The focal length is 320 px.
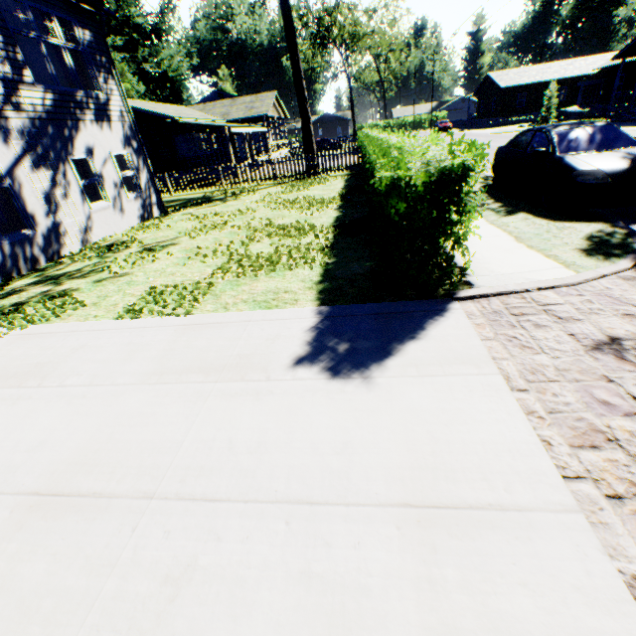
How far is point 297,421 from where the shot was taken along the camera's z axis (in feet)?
9.11

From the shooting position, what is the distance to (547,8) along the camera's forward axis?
248 ft

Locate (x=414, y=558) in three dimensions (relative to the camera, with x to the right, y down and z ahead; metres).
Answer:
(0.55, 1.36, 1.80)

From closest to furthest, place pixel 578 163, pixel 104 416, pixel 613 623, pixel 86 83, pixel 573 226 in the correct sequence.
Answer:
pixel 613 623 < pixel 104 416 < pixel 573 226 < pixel 578 163 < pixel 86 83

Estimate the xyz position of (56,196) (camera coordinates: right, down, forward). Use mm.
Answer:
(-7636, -3550, 9273)

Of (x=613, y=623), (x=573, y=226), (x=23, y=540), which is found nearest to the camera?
(x=613, y=623)

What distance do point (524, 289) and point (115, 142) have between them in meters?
14.0

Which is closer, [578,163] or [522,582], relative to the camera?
[522,582]

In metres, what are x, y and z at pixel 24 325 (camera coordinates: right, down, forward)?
(-4.91, 0.12, 5.31)

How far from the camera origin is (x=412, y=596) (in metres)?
1.66

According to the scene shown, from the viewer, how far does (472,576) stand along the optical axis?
170 cm

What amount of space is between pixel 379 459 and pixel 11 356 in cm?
524

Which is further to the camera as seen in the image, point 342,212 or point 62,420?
point 342,212

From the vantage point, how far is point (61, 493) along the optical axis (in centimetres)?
246

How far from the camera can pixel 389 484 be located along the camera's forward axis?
2191 mm

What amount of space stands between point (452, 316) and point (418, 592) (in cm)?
291

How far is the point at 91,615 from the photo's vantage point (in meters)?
1.76

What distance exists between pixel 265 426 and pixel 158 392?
139 centimetres

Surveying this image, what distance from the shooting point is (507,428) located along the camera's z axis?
8.04ft

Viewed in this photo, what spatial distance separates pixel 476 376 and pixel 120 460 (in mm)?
3218

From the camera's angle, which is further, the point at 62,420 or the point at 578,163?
the point at 578,163

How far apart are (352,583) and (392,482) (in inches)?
25.5

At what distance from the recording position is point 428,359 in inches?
129
